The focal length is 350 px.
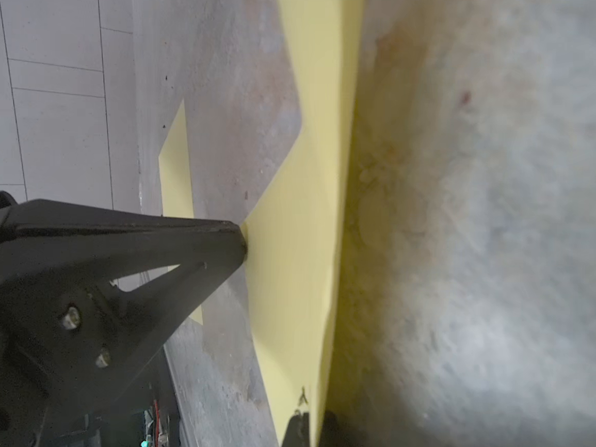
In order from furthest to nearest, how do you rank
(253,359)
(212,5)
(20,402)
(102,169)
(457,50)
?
(102,169), (212,5), (253,359), (20,402), (457,50)

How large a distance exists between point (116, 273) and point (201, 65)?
0.124 meters

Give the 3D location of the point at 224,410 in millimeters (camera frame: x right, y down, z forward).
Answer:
(-42, 100, 201)

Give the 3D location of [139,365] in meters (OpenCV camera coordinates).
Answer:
(-0.068, 0.057, 0.151)

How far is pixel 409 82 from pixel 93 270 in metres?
0.113

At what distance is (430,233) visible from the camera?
6.3cm

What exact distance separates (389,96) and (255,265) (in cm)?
8.9

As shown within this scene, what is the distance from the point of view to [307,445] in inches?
3.09

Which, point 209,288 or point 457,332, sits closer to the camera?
point 457,332

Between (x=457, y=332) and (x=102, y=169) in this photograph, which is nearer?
(x=457, y=332)

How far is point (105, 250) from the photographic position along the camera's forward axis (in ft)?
0.398

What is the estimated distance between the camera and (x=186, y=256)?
5.37 inches

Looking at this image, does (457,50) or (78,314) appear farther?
(78,314)

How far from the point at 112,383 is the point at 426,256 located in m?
0.137

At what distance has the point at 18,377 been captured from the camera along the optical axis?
0.379 feet

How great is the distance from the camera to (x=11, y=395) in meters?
0.111

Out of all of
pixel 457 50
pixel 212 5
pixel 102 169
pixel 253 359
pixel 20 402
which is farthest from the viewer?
pixel 102 169

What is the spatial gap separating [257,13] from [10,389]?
0.142 metres

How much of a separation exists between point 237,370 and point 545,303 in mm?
153

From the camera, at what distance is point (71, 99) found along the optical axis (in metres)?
0.599

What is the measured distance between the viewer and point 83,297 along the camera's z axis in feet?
0.430

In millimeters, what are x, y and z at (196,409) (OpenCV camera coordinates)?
(-80, 138, 277)

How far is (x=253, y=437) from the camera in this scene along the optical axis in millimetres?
158
